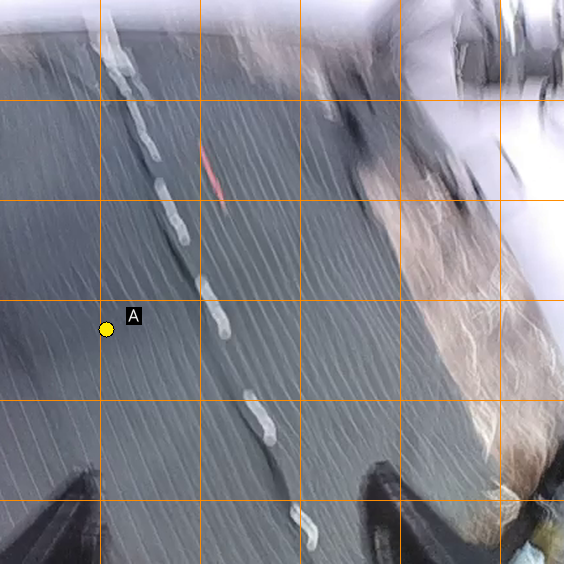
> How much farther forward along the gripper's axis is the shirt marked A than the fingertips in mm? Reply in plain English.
The gripper's remaining advance to be level with the shirt marked A is 182 mm.
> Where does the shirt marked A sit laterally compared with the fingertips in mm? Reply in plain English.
The lateral shift required before the jaws line up with the shirt marked A is 83 mm left.
